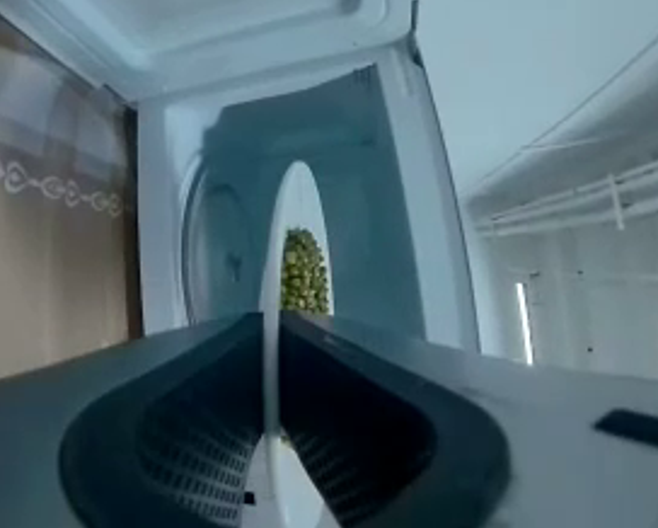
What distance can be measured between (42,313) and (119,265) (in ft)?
0.272

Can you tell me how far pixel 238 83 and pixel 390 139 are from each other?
124mm

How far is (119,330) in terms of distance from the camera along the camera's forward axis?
0.855 ft

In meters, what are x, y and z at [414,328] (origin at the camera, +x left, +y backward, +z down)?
(-0.059, -0.266, 0.045)

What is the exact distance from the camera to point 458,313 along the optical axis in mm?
249

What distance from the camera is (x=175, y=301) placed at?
0.882 ft

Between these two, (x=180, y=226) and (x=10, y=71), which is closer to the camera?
(x=10, y=71)

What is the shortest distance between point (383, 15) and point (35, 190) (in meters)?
0.250

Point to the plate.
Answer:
(293,216)

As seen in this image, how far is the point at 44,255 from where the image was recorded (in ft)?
0.616

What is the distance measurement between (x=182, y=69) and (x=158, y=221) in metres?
0.120

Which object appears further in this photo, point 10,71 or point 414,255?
point 414,255

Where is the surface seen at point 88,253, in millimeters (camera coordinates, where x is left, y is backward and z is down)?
(166, -227, 1)

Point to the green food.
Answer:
(306, 274)

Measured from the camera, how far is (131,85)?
0.226 m

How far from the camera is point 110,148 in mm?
246

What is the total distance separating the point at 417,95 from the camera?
24.3 centimetres

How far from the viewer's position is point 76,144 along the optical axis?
0.209 metres
